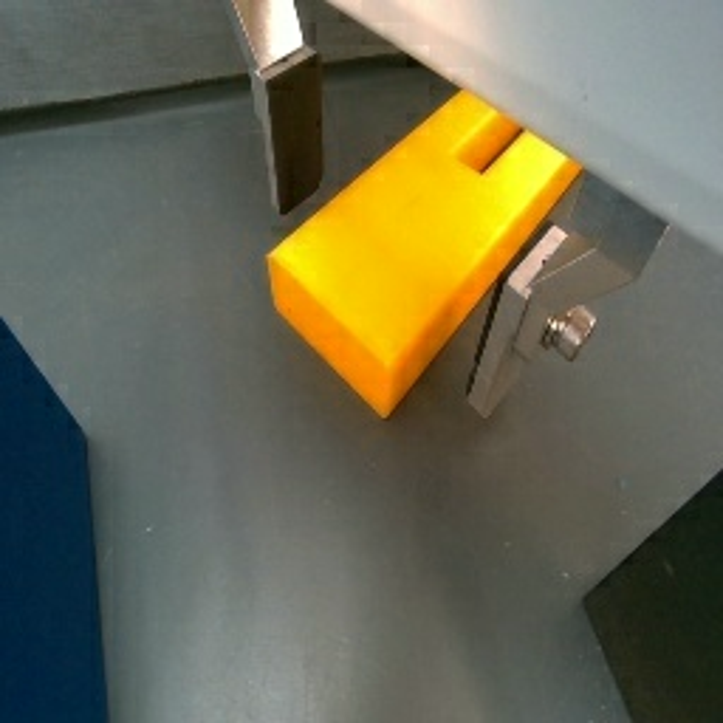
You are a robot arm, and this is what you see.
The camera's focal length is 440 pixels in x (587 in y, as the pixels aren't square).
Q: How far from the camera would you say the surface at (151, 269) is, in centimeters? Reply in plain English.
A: Seen from the camera, the surface at (151, 269) lies at a depth of 16.7 cm.
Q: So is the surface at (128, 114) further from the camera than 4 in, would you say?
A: Yep.
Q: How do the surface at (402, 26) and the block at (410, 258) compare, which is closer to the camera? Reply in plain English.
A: Measured from the camera, the closer of the surface at (402, 26) and the block at (410, 258) is the surface at (402, 26).
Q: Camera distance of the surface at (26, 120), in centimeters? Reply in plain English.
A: The estimated depth of the surface at (26, 120) from the camera is 20.9 cm.
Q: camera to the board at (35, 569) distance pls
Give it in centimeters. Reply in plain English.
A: From where the picture was taken, the board at (35, 569) is about 8.7 cm away.
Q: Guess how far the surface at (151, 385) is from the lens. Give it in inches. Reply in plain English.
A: The surface at (151, 385) appears at a camera distance of 5.6 in.
